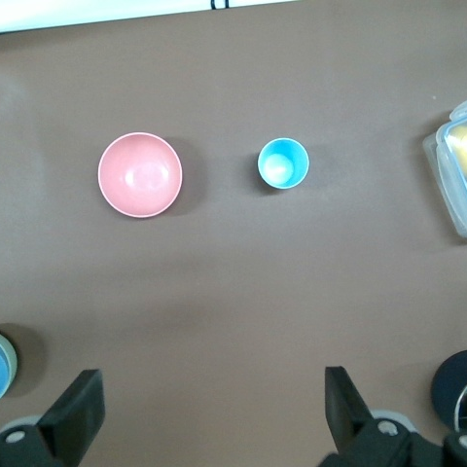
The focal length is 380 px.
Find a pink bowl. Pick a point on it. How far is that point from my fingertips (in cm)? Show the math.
Where the fingertips would meet: at (215, 372), depth ≈ 16.4 cm
Pink bowl: at (139, 169), depth ≈ 64.0 cm
Ahead = object depth − fingertip depth = 64.0 − 16.4 = 47.6 cm
Right of the fingertips ≈ -16.1 cm
Down from the fingertips ≈ -17.1 cm
Total distance = √(ahead² + right² + down²) = √(47.6² + (-16.1)² + (-17.1)²) = 53.1 cm
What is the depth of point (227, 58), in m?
0.636
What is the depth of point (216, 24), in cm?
63.2
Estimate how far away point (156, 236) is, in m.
0.657
